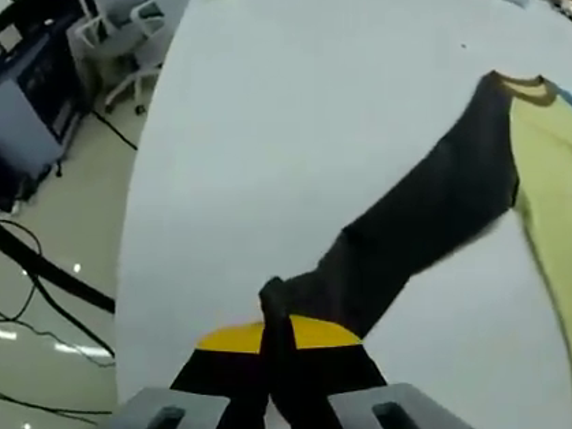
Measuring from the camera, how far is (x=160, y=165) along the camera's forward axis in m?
0.269

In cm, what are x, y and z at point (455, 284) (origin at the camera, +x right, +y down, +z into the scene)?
(12.0, 5.3, 17.8)

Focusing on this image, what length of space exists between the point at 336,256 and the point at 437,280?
7.7 cm

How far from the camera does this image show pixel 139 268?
0.212 m

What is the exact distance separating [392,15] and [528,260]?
47.7 cm

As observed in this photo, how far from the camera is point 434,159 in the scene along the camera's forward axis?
229mm

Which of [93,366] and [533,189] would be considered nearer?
[533,189]

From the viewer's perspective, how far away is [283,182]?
24.1 cm

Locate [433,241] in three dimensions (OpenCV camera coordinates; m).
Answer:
(0.109, 0.022, 0.195)

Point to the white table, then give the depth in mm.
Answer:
[292, 105], 294 mm

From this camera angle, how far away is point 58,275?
1.287ft

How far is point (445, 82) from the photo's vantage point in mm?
296

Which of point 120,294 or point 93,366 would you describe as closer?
point 120,294

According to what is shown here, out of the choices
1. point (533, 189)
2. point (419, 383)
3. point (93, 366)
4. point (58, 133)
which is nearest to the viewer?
point (419, 383)

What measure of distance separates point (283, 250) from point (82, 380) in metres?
1.248

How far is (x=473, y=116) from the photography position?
0.253 m

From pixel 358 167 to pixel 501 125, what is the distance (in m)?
0.184

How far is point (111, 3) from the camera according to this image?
1.333m
